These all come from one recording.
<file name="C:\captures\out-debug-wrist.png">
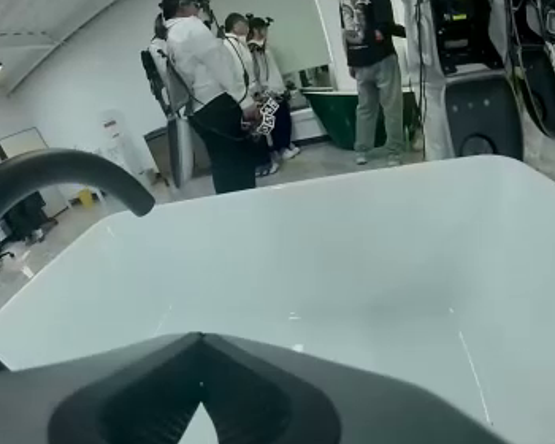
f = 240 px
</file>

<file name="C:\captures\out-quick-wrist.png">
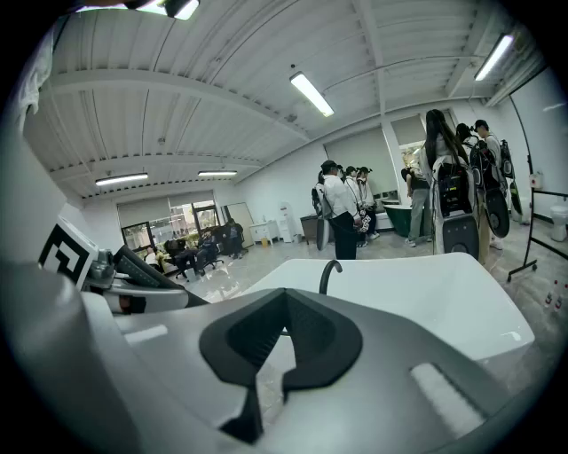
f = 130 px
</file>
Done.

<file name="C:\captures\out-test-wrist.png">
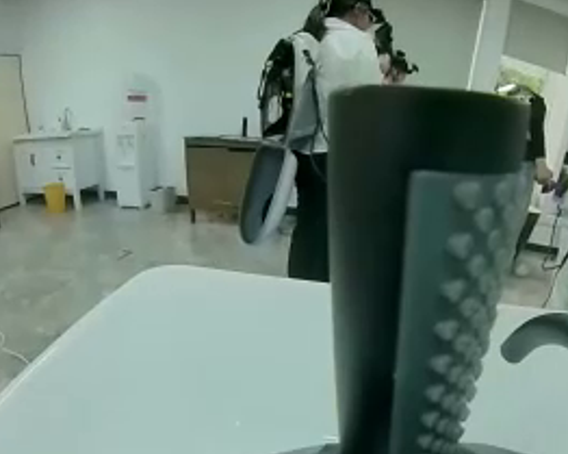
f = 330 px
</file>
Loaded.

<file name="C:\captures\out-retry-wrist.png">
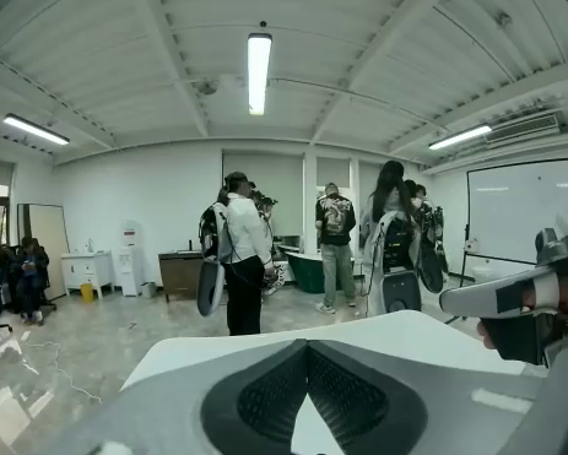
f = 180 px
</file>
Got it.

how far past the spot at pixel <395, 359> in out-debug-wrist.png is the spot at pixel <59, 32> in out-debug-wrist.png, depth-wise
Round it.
49 inches
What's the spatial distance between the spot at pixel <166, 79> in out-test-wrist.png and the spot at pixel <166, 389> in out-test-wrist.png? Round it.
133 inches
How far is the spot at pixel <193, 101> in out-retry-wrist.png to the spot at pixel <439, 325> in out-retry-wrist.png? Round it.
126 inches
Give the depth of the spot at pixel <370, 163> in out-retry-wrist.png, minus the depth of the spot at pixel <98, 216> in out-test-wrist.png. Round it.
23 inches
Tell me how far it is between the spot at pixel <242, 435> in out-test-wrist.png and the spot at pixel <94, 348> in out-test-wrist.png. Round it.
14 inches
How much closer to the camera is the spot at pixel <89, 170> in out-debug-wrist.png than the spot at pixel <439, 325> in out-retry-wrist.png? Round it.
23 inches
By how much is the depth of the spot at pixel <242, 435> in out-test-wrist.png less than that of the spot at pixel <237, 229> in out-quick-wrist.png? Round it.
140 inches
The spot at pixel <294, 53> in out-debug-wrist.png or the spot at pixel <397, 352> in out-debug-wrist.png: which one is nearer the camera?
the spot at pixel <397, 352> in out-debug-wrist.png
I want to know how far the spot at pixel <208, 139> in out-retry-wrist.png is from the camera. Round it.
124 inches
